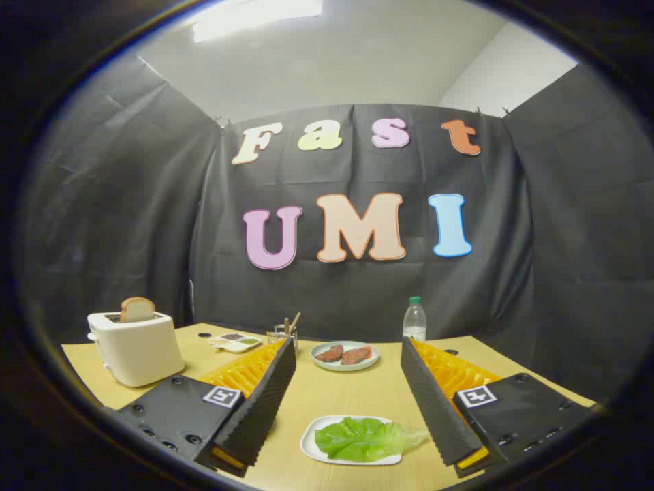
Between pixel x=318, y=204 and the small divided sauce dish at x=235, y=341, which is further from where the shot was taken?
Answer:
pixel x=318, y=204
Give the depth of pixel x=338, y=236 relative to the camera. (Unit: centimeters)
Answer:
100.7
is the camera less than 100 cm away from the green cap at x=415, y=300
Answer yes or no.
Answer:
Yes.
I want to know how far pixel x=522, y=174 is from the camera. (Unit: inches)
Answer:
30.4
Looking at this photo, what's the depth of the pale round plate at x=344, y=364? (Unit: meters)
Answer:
0.552
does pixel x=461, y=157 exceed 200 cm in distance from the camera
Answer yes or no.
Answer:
No.
